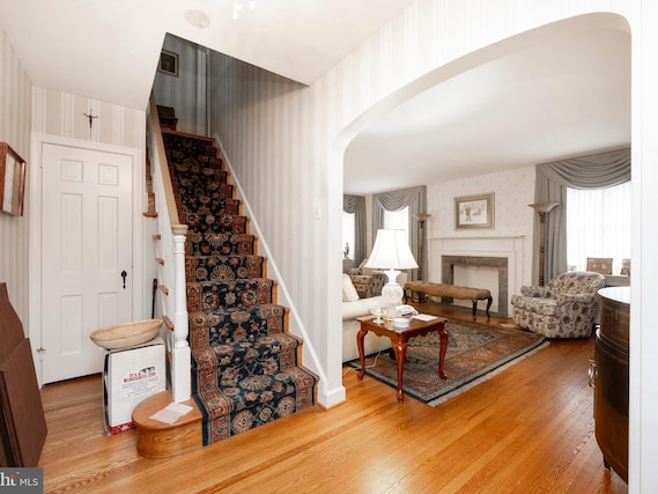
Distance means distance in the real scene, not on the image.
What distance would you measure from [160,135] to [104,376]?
224 cm

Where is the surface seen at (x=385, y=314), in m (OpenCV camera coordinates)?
(0.53, 0.63, 2.98)

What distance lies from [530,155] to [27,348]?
608cm

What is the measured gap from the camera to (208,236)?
3296 millimetres

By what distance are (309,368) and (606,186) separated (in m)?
4.92

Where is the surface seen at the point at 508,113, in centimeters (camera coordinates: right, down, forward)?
(189, -140, 331)

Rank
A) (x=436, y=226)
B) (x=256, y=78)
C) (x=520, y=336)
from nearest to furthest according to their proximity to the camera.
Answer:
(x=256, y=78) < (x=520, y=336) < (x=436, y=226)

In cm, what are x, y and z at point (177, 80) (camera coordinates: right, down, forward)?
(-260, -287, 550)

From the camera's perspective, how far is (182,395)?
2197mm

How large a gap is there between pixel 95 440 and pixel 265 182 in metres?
2.51

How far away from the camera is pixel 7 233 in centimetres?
221

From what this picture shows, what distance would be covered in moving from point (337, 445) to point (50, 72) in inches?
140

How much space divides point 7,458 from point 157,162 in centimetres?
223

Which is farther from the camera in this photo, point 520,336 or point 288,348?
point 520,336

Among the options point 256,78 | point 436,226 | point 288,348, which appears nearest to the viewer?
point 288,348

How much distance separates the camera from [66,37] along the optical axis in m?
2.15

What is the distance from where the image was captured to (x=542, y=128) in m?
3.72

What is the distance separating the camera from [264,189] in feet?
11.3

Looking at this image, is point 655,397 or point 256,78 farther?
point 256,78

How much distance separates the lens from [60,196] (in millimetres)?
2918

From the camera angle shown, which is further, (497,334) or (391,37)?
(497,334)

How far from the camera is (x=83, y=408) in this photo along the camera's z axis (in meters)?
2.46

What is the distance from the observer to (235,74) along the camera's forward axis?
4260 mm
